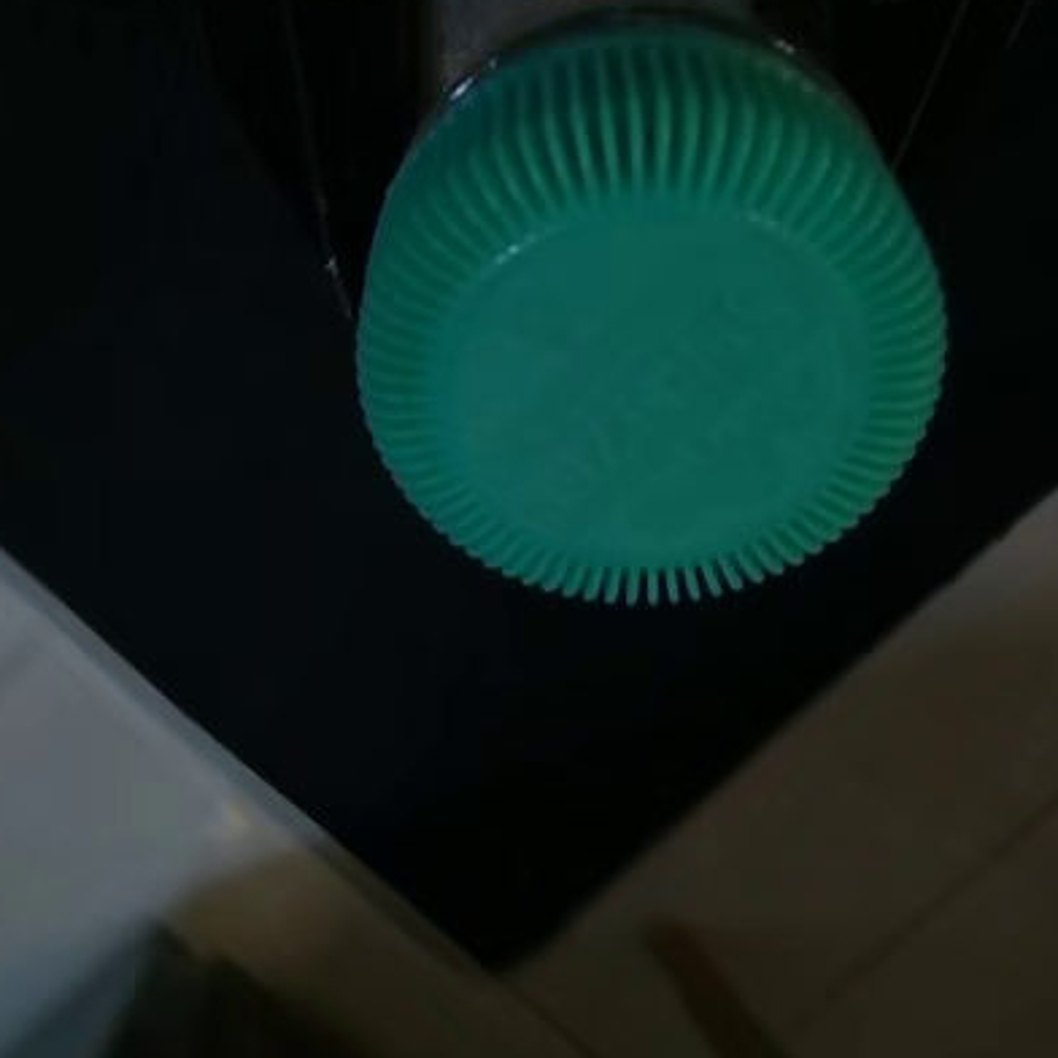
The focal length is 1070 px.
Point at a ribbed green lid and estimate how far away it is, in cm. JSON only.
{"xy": [651, 314], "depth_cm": 6.4}
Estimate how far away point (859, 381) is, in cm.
6.6
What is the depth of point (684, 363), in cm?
6.5
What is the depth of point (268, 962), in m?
0.736
